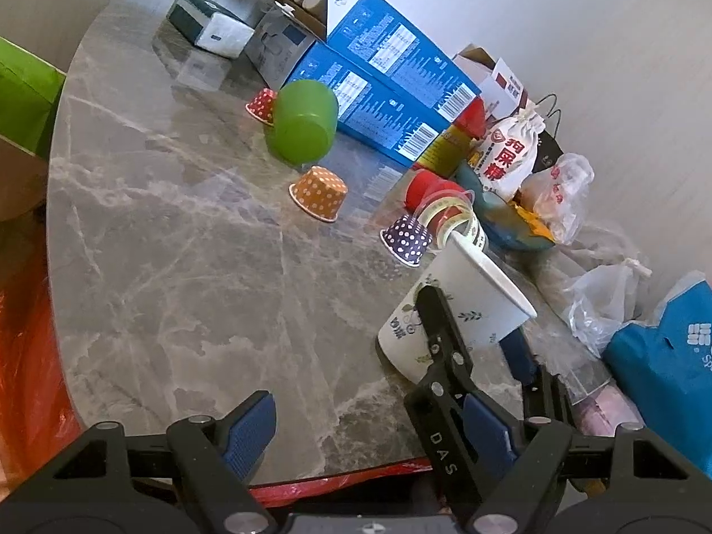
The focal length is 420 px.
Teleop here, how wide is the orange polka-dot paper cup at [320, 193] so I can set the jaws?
Approximately 4.1 centimetres.

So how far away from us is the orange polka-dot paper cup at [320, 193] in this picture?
Approximately 33.0 centimetres.

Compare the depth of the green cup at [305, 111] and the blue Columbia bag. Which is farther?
The blue Columbia bag.

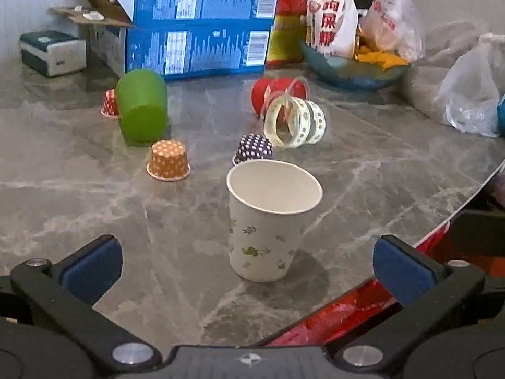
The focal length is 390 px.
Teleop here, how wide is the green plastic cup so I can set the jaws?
Approximately 6.3 centimetres.

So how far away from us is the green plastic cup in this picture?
Approximately 47.1 centimetres.

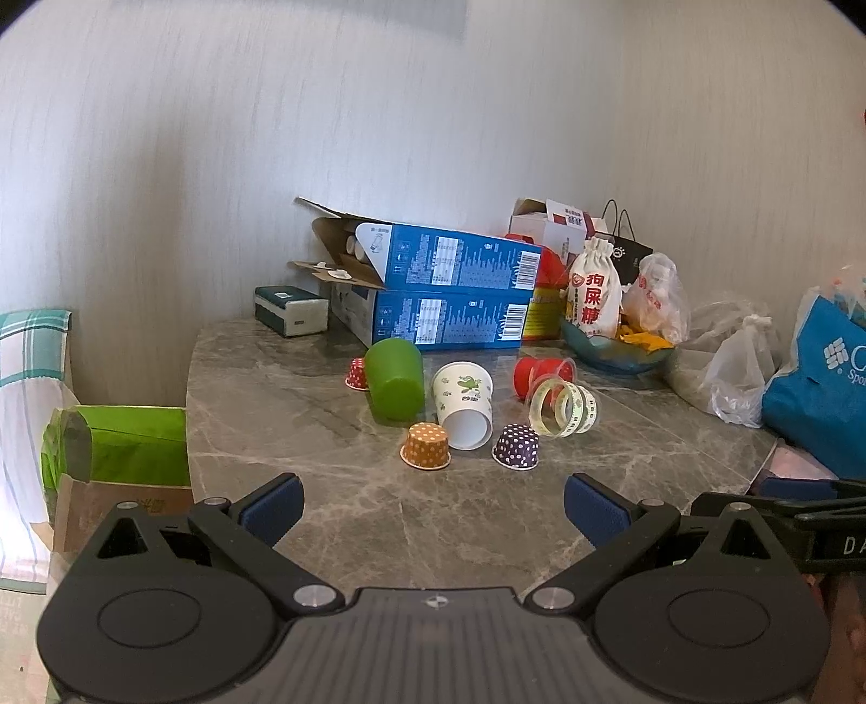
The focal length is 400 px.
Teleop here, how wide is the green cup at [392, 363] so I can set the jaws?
Approximately 6.2 centimetres.

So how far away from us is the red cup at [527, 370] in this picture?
Approximately 52.3 centimetres.

